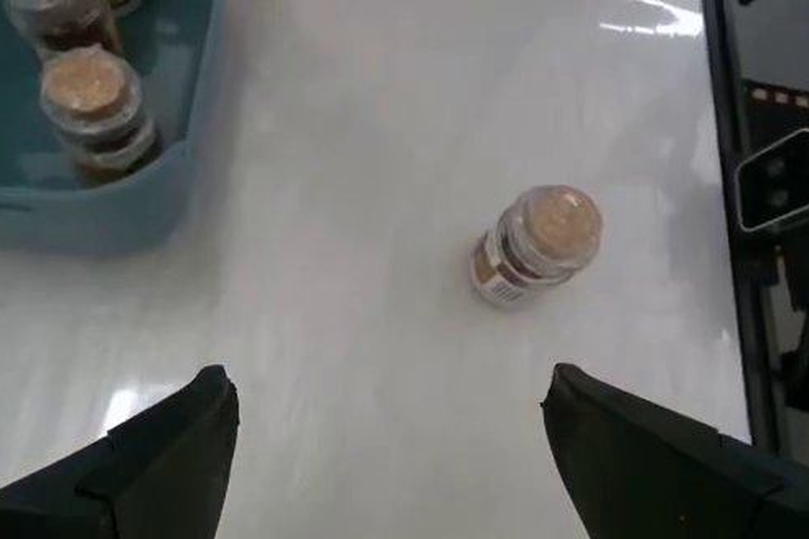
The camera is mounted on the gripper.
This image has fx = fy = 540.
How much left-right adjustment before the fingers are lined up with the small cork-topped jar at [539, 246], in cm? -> right 6.7
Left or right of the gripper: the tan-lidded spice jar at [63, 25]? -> left
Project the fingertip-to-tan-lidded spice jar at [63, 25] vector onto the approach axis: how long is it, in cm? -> 15.3
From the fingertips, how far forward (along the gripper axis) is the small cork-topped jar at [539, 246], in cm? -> 10.7
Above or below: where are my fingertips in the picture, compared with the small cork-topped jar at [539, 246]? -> below
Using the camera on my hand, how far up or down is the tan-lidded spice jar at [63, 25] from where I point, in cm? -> up 8.9
